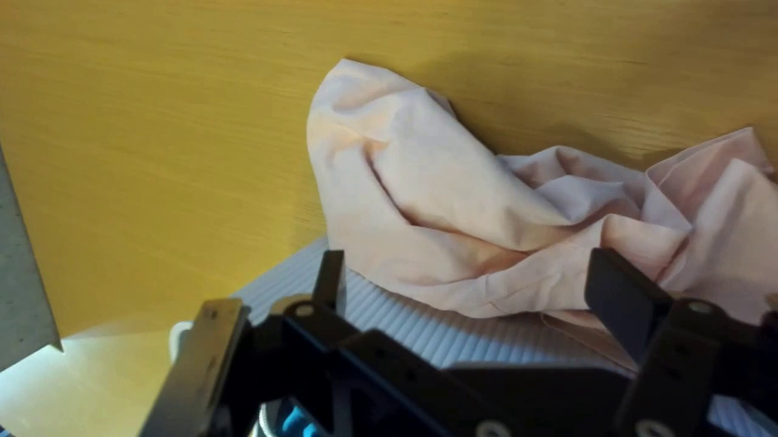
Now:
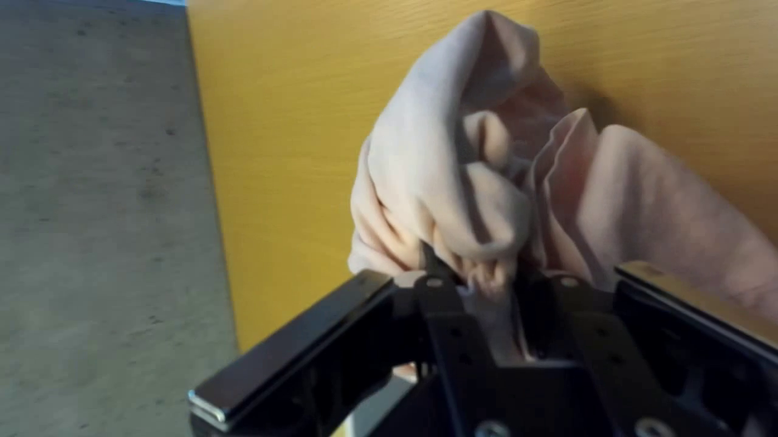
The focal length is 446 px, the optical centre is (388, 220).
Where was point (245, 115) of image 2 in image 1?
out of view
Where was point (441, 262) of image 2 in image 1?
moved
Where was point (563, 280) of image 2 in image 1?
on the gripper
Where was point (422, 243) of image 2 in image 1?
moved
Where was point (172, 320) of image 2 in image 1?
out of view
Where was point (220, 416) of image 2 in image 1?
on the gripper
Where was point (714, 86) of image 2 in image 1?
[593, 38]
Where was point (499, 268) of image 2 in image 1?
moved
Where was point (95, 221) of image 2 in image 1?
out of view
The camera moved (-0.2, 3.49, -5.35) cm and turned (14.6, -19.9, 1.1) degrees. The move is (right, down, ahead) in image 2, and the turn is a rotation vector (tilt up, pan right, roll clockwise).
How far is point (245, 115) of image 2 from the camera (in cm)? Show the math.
In image 1: out of view, so can't triangulate
Depth by eye ≈ 64.9 cm
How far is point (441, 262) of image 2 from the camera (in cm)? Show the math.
In image 1: it moved, so can't triangulate
Depth by eye ≈ 13.7 cm
